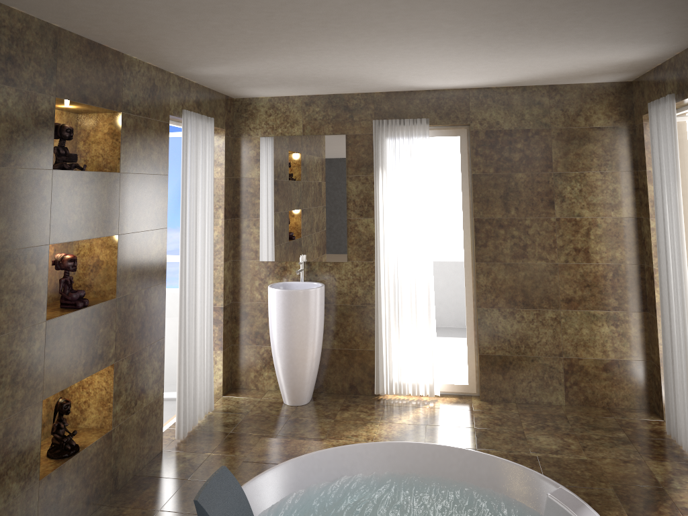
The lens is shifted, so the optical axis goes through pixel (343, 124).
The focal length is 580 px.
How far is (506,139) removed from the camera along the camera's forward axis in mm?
4753

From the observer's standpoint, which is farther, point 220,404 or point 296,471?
point 220,404

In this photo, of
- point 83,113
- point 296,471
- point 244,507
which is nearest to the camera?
point 244,507

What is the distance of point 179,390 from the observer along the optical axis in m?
3.92

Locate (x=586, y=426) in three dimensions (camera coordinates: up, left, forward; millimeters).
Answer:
(-2114, -1693, 4058)

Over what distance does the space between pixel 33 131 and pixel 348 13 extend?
61.8 inches

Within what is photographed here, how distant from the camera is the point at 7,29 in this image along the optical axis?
257 centimetres

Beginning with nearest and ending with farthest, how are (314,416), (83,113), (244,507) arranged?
(244,507)
(83,113)
(314,416)

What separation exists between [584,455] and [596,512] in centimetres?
112

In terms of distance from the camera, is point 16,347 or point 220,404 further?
point 220,404

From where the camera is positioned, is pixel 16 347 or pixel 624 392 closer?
pixel 16 347

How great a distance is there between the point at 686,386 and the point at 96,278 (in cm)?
360

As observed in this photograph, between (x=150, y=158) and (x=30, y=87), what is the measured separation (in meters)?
1.14

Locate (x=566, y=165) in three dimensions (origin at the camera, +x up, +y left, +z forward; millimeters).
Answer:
(-329, -1781, 4643)

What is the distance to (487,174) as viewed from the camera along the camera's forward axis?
475cm

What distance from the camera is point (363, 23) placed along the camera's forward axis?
2911 millimetres

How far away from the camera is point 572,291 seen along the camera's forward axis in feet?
14.9

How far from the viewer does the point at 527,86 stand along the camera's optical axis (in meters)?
4.77

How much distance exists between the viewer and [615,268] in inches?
177

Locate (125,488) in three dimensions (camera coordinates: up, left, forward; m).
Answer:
(-2.07, 1.24, 3.29)

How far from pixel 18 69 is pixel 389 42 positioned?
187 centimetres

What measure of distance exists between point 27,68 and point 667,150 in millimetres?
3778

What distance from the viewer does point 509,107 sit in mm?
4773
